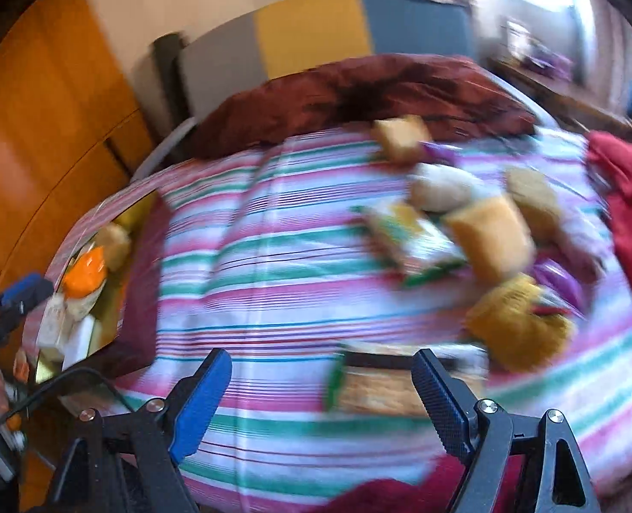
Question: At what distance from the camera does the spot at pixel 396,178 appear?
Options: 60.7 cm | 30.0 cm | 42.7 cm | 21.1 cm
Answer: 30.0 cm

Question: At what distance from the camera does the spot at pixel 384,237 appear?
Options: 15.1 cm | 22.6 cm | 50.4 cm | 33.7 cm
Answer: 22.6 cm

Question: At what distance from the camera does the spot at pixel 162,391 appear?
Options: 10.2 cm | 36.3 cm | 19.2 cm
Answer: 19.2 cm

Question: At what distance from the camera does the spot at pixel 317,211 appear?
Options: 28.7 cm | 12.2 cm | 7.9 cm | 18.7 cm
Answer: 28.7 cm

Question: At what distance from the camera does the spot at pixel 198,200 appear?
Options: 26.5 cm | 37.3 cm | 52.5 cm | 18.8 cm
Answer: 37.3 cm

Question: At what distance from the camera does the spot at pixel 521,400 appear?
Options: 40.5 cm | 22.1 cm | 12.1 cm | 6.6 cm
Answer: 12.1 cm

